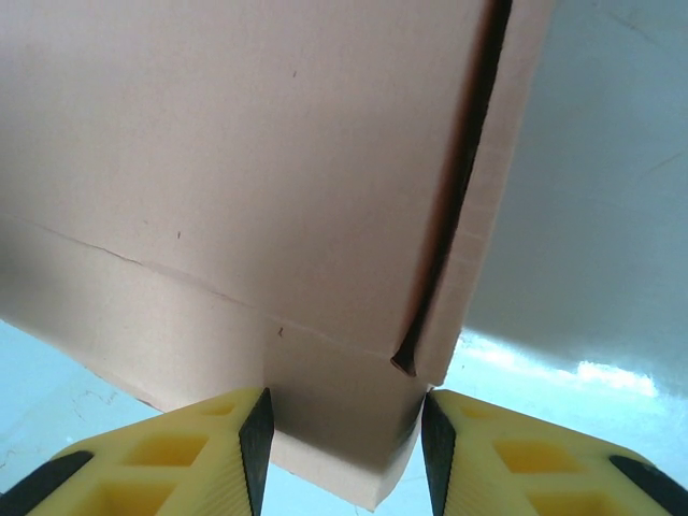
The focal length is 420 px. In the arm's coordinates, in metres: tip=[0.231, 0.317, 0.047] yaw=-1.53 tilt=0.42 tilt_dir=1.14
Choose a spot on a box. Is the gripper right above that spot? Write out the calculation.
Box: at (252, 190)
Spot straight below the gripper: (348, 409)
Error right in the image ≈ -0.017 m
Error up in the image ≈ 0.049 m
Image right, in the arm's axes = (cos(yaw), sin(yaw)) = (cos(-1.53), sin(-1.53)) = (0.041, -0.999)
Image up, in the arm's axes = (-sin(yaw), cos(yaw)) = (0.999, 0.041)
Move = error right × image right + error up × image up = -0.017 × (0.041, -0.999) + 0.049 × (0.999, 0.041) = (0.048, 0.019) m
Target = tip + move = (0.231, 0.317) + (0.048, 0.019) = (0.279, 0.336) m
Distance to move = √(0.048² + 0.019²) = 0.052 m
Lined up (within 0.02 m)? 0.052 ≥ 0.02, so no
